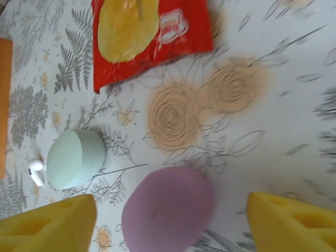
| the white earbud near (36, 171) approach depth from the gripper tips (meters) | 0.12 |
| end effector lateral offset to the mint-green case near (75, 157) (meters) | left: 0.07 |
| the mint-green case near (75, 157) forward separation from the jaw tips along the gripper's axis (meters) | 0.06 |
